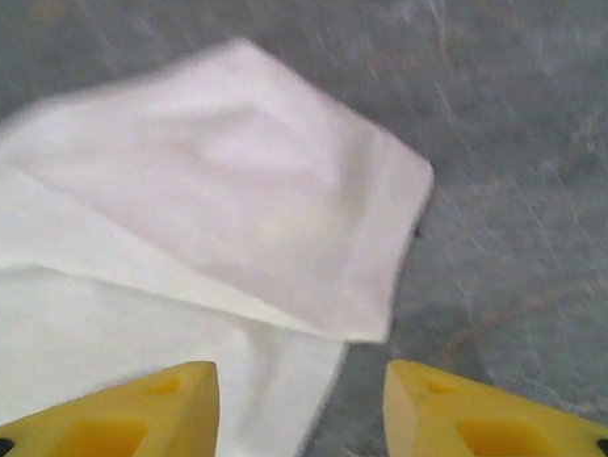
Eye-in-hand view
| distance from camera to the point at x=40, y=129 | 215 mm |
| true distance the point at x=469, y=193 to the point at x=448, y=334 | 55 mm |
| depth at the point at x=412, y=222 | 206 mm |
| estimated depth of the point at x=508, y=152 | 204 mm |
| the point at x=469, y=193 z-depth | 205 mm |
